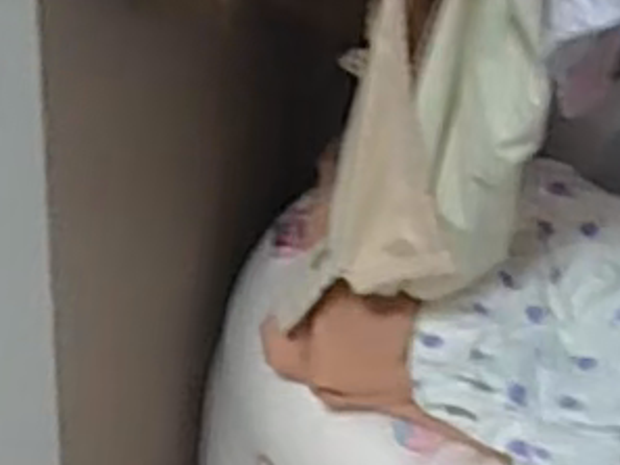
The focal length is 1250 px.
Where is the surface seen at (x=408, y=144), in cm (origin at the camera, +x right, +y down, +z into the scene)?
(5.6, -5.0, 71.3)

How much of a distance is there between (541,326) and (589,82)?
0.190 m

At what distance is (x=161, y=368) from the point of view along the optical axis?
996mm

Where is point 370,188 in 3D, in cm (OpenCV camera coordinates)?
(3.6, -2.6, 73.8)

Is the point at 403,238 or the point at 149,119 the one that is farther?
the point at 149,119

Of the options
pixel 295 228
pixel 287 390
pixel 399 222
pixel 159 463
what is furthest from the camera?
pixel 159 463

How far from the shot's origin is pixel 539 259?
34.10 inches

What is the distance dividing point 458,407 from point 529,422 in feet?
0.148

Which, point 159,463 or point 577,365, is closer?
point 577,365

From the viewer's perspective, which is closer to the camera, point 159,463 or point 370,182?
point 370,182

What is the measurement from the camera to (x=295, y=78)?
0.979m

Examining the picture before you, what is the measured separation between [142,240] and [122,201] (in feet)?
0.117

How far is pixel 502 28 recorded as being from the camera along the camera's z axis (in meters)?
0.642

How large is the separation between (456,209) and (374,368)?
12.8 cm

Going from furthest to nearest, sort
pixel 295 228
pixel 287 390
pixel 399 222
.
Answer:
pixel 295 228 > pixel 287 390 > pixel 399 222

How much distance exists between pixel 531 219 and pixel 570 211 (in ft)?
0.098

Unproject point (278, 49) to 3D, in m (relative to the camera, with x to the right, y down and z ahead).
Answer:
(-0.025, -0.143, 0.973)

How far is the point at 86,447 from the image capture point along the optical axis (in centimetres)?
99.3

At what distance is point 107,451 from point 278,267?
255mm

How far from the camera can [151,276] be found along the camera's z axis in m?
0.982

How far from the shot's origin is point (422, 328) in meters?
0.822

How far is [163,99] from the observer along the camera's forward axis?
0.936 meters

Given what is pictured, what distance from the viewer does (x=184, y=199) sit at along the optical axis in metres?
0.966
